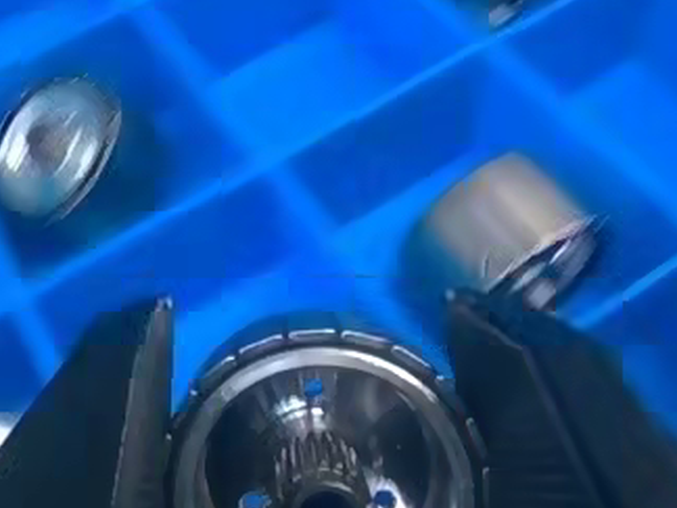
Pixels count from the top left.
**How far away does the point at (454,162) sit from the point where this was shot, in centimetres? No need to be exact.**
19 cm.

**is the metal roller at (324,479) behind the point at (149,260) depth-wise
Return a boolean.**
false

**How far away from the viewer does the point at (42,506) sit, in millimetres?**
Depth: 59 mm.

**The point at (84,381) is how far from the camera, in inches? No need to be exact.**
The depth is 3 in.

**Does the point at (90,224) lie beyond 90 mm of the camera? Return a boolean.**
true

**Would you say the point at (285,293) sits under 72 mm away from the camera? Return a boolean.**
false

